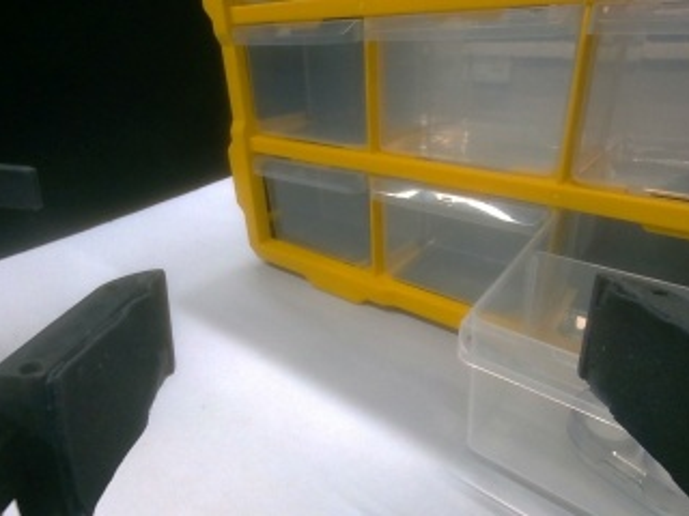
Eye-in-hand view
In this image, the depth of the spot at column 177, row 308 is roughly 378 millimetres.
From the look of it, the spot at column 474, row 115 is 266 millimetres from the camera.
In this image, the depth of the spot at column 225, row 263 is roughly 441 millimetres.
